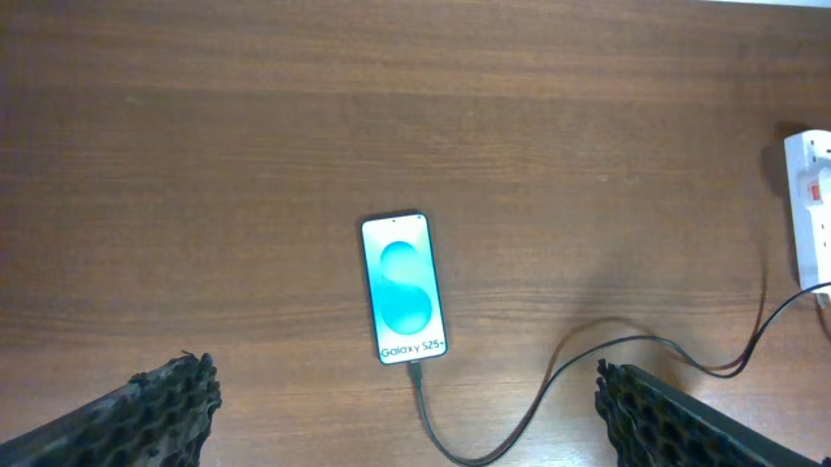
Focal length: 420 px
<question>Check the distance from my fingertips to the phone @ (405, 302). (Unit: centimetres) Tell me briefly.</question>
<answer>The fingertips are 36.8cm from the phone @ (405, 302).</answer>
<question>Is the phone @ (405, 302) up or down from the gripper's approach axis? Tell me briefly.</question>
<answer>Go down.</answer>
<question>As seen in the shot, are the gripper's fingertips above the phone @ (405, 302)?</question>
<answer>No.</answer>
